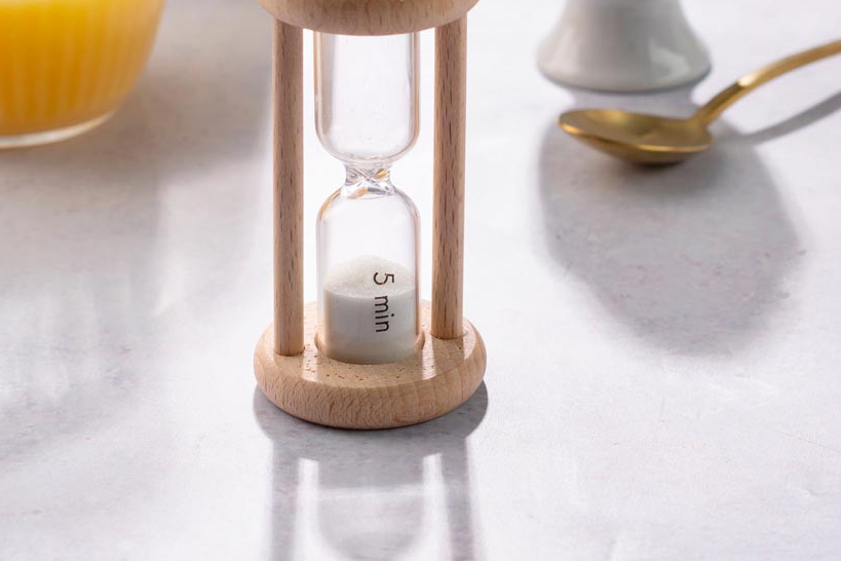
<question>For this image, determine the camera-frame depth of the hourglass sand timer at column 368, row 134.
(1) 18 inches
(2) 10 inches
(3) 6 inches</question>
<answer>(1) 18 inches</answer>
